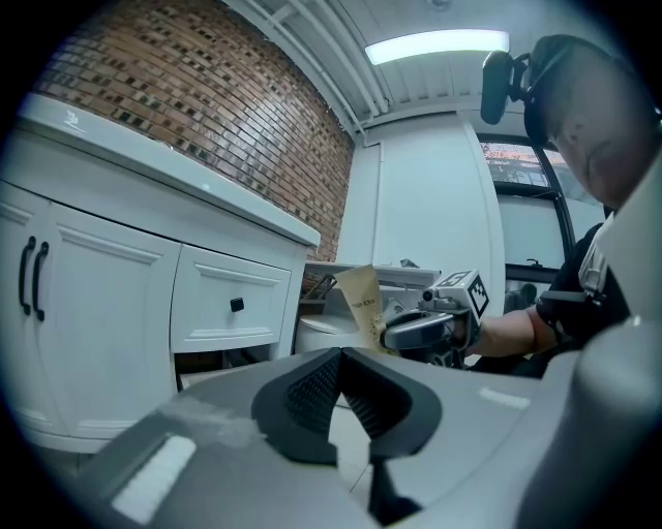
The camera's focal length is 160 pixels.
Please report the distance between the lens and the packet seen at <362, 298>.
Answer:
Around 17.5 centimeters.
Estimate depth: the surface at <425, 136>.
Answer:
Around 121.2 centimeters.
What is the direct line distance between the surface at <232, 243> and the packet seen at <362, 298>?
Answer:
Around 30.8 centimeters.
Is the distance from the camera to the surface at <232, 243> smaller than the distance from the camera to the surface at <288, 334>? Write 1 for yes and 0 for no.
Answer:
1
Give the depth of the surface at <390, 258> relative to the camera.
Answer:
Around 119.3 centimeters.
